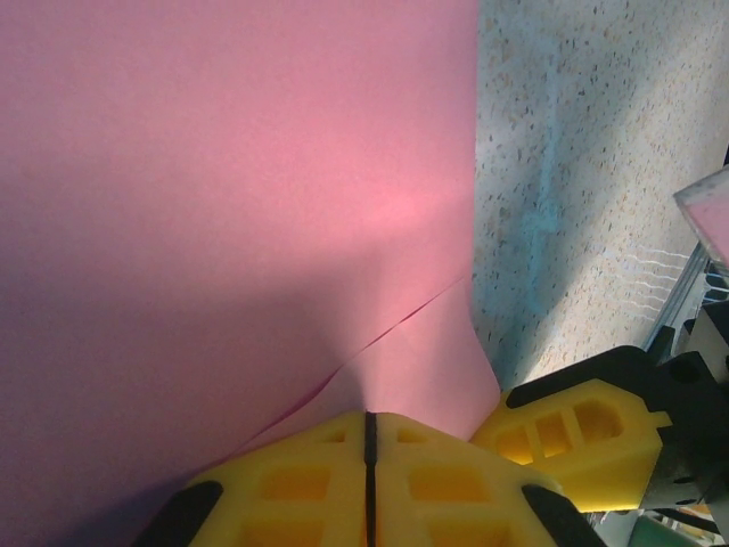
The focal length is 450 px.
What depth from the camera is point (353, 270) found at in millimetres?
81

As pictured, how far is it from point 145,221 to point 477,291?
89 mm

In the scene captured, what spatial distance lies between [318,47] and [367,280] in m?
0.041

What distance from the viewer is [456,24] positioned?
0.086m

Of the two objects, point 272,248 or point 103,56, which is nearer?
point 103,56

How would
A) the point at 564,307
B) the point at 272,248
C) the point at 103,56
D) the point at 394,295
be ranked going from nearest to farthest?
the point at 103,56 → the point at 272,248 → the point at 394,295 → the point at 564,307

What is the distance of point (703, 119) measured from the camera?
0.298 meters

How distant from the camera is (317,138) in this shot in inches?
2.67

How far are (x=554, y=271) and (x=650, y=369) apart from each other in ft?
0.174

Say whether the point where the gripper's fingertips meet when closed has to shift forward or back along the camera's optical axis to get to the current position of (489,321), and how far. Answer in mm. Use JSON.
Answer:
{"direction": "forward", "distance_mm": 36}

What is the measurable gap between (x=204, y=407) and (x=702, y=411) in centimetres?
11.0

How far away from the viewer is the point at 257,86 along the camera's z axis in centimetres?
5.9

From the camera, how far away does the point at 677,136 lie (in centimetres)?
25.3

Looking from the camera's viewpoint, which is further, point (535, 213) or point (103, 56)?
point (535, 213)

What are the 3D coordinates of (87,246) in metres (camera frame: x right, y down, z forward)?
(-0.031, -0.003, 0.048)

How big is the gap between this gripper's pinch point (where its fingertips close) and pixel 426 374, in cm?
2.3

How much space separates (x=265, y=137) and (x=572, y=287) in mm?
155

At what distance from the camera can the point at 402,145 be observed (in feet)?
0.272

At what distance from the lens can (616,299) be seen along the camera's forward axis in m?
0.242

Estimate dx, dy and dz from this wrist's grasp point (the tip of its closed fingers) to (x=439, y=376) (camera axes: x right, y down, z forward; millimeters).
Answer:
(18, -8, 20)

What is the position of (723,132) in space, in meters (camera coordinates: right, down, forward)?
(0.315, -0.123, 0.385)

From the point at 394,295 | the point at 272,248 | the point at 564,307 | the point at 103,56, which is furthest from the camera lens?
the point at 564,307

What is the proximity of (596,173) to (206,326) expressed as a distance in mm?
159

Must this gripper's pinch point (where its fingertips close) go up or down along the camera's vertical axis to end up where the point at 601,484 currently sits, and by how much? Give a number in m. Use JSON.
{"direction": "down", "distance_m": 0.022}

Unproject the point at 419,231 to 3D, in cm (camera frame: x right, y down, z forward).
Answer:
(1.2, -0.9, 9.3)

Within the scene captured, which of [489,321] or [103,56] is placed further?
[489,321]

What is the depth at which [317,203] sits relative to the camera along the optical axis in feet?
0.233
